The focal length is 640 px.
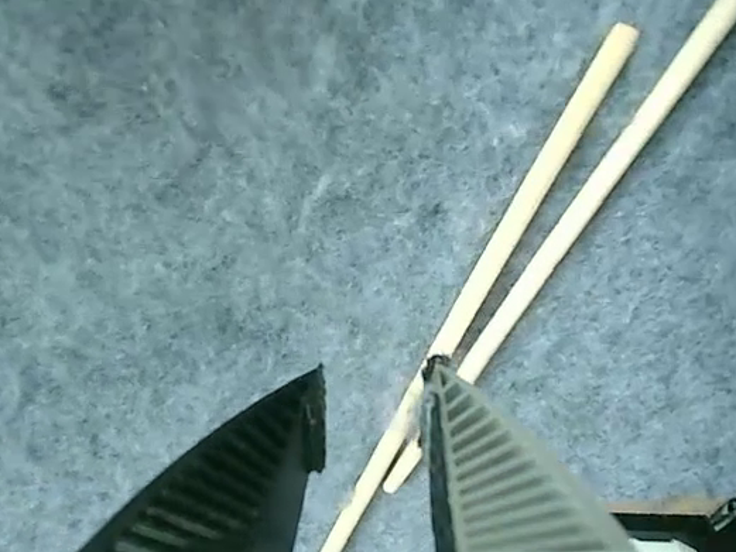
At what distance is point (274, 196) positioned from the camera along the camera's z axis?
0.149 meters

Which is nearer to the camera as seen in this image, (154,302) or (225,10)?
(225,10)

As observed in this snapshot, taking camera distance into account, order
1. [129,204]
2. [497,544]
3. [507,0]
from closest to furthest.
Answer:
[497,544] < [507,0] < [129,204]

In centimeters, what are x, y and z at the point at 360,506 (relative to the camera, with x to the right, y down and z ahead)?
(-0.2, 6.8, 18.8)

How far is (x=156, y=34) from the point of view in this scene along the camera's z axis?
5.33 inches

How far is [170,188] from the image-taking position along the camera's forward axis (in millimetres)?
150

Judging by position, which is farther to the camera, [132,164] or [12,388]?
[12,388]

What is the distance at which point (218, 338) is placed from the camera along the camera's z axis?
0.167m

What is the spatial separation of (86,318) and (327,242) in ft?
0.222

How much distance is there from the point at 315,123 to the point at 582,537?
98 millimetres

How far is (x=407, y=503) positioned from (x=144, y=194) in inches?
4.53

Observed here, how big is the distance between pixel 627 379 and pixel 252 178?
0.357 ft

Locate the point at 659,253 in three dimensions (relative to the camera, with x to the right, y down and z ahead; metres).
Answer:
(0.069, -0.005, 0.153)

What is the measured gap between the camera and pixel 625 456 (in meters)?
0.179

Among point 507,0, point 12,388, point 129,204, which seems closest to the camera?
point 507,0

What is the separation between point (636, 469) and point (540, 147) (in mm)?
99

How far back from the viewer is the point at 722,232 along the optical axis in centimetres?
15.0

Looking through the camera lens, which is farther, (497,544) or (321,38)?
(321,38)

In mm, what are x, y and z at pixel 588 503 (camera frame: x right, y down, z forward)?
(31, 32, 89)

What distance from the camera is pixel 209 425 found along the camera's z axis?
0.180 meters

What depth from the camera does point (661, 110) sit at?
13.6 centimetres

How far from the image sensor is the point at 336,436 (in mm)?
179

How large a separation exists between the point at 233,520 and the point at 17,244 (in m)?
0.106
